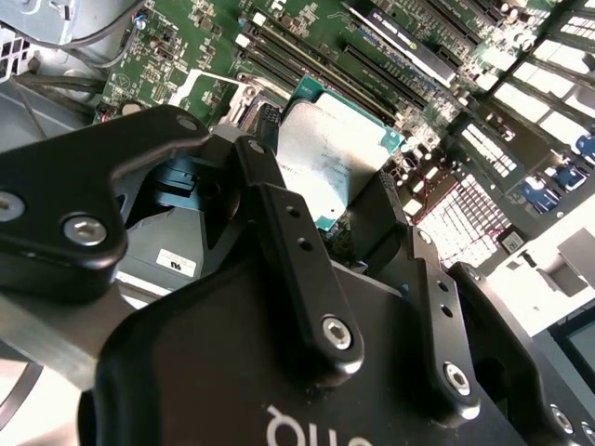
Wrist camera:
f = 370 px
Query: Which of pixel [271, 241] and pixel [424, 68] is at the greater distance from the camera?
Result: pixel [424, 68]
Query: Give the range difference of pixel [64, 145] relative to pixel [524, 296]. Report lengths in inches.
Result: -17.4 inches
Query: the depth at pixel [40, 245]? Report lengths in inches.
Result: 2.3 inches
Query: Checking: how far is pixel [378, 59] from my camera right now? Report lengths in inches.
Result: 12.1 inches
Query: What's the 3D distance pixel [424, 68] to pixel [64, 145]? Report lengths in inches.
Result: 9.2 inches
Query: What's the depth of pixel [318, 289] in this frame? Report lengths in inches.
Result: 2.9 inches
